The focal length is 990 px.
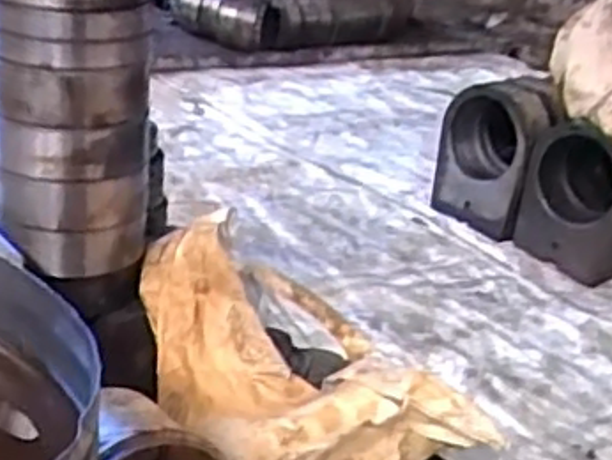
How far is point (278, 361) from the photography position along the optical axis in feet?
3.466

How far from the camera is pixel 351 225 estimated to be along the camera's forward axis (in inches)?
64.48

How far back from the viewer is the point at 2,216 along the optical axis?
1091 mm

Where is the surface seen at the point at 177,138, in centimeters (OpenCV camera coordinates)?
(-23.7, -16.8, 182.7)

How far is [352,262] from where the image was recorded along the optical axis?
4.954ft

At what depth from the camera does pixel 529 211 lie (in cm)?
156.3

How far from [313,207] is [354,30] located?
63.0cm

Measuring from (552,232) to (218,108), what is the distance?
2.306 ft

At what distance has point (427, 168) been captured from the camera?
5.994ft

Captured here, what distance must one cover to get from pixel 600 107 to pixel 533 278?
276mm

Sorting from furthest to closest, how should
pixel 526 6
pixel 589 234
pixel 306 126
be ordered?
pixel 526 6, pixel 306 126, pixel 589 234

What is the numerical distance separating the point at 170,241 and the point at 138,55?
0.739ft

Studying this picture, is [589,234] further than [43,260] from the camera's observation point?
Yes

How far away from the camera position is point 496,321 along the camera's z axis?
142.7cm

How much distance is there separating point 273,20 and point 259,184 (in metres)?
0.507

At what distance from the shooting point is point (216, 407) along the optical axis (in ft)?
3.391

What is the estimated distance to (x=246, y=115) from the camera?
190.2 centimetres

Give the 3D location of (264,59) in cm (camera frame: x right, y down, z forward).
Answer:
(-9.0, -36.6, 214.8)

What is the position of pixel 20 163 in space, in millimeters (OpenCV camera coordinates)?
(-302, -70, 1040)

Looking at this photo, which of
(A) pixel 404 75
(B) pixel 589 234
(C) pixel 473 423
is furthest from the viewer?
(A) pixel 404 75

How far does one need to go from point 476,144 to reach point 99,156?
2.524 ft

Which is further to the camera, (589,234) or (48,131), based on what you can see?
(589,234)

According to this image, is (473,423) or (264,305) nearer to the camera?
(473,423)
